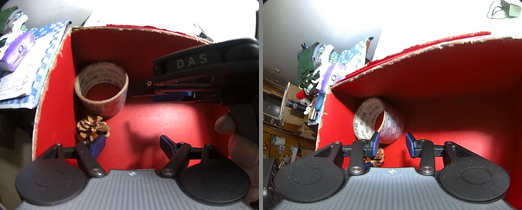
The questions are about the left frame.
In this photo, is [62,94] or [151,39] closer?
[62,94]

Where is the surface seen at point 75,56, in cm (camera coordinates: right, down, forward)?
(-8.8, -7.7, 15.5)

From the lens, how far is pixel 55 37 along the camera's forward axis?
319 millimetres

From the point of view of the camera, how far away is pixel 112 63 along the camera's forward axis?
0.189 meters

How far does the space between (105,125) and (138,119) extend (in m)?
0.066

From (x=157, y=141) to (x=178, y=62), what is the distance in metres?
0.165

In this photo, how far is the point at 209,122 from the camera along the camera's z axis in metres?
0.235

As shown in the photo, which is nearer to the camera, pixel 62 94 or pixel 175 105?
pixel 62 94

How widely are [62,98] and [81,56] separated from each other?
0.278 feet

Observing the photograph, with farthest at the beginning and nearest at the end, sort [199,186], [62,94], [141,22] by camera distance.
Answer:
[141,22] → [62,94] → [199,186]

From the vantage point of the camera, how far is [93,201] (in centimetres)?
3.8

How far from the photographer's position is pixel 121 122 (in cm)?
21.2

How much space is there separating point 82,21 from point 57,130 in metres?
0.610

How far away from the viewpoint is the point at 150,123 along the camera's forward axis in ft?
0.713

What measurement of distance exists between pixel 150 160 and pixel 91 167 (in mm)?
150

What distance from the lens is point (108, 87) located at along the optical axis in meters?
0.237

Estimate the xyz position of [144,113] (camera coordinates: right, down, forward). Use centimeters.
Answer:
(2.2, 1.3, 22.4)

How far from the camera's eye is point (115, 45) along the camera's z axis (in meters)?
0.161

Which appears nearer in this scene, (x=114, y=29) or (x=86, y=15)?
(x=114, y=29)

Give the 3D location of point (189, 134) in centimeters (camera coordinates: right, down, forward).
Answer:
(11.4, 5.6, 21.9)

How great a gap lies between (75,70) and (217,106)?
297mm

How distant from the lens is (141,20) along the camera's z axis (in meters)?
0.396

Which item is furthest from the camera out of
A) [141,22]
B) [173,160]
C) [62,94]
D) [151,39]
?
[141,22]
